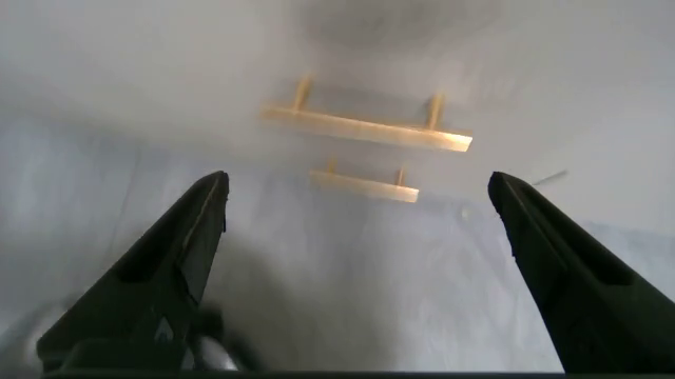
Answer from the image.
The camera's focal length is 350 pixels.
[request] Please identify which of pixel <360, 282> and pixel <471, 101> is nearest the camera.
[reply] Pixel <471, 101>
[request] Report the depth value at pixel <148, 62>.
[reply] 29.4 cm
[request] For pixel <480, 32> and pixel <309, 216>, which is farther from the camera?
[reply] Pixel <309, 216>
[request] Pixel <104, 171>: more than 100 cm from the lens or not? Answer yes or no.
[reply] No
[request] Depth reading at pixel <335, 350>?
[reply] 63.2 cm
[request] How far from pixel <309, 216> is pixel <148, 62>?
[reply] 42.9 cm
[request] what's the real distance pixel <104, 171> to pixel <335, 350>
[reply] 60.7 cm
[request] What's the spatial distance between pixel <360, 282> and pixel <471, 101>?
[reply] 45.6 cm
